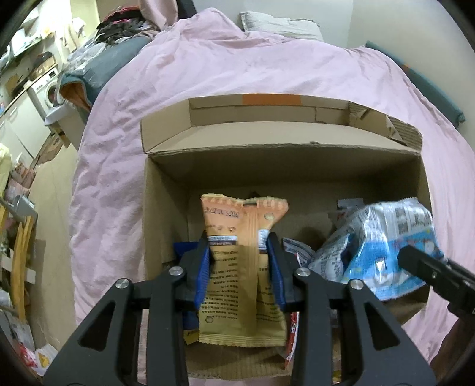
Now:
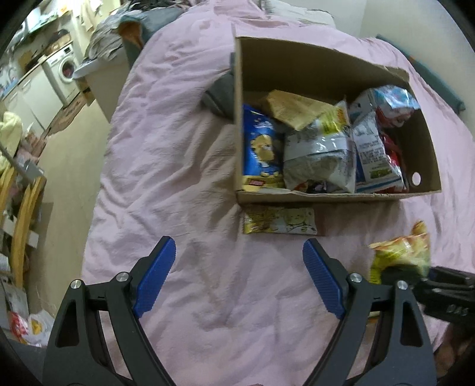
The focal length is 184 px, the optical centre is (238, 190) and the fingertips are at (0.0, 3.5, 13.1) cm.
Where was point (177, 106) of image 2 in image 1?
[127, 198]
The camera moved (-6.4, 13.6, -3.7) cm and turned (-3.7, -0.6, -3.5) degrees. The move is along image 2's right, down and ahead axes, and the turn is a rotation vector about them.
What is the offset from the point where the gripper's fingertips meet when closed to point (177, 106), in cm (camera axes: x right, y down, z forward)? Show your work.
In image 1: (127, 198)
Lens distortion: too large to triangulate
Depth ≈ 29.0 cm
Right of the camera ≈ -10.9 cm
Down from the camera ≈ -15.0 cm
From the fingertips = (right, down, depth) - fingertips = (-10.9, -15.0, 29.0) - (0.0, 3.5, 13.1) = (-10.9, -18.5, 15.9) cm
Would the fingertips close on that exact spot? no
